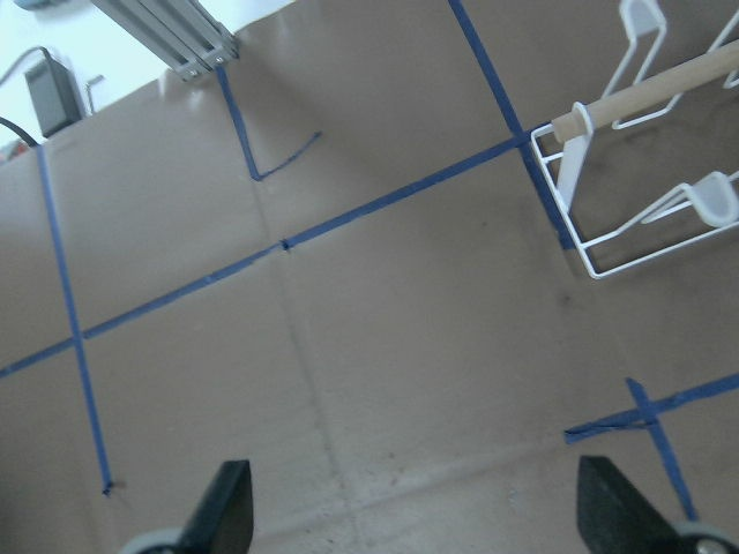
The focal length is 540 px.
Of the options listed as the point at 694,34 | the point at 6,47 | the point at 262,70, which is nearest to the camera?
the point at 694,34

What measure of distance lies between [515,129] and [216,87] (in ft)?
1.014

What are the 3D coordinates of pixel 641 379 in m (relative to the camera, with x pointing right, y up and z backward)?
(0.205, -0.078, -0.408)

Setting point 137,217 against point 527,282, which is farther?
point 137,217

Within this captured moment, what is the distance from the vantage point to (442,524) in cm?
43.2

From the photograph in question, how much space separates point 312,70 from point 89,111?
359 mm

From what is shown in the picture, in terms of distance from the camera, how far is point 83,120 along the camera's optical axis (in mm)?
606

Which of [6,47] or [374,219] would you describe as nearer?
[374,219]

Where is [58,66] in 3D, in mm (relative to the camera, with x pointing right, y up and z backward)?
(-421, 283, -717)

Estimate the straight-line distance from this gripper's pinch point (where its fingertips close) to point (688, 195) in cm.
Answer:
21.3

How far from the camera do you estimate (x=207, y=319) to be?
0.523 metres

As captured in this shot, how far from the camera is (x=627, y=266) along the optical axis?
41.9 centimetres

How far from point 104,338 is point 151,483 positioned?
154mm

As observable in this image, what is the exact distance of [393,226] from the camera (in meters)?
0.483

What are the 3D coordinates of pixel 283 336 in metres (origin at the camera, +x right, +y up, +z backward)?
(-0.082, -0.055, -0.497)

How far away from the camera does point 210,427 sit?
50.4 cm

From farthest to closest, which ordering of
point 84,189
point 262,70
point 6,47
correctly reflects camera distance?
point 6,47
point 84,189
point 262,70

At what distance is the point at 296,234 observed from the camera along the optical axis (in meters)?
0.509

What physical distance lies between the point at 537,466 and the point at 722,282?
0.648 ft

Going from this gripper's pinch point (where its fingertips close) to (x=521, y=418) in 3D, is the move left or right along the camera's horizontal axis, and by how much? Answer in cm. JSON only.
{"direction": "right", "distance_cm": 10.7}

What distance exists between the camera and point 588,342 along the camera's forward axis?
1.385 feet

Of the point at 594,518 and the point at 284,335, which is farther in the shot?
the point at 284,335

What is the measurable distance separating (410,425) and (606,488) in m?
0.334

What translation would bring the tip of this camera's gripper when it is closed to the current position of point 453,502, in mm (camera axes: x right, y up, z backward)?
(54, -124, -273)

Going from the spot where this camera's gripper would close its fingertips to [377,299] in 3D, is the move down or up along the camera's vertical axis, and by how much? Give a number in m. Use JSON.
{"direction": "up", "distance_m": 0.038}

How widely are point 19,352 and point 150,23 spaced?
1.236 ft

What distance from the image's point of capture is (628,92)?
27.2 centimetres
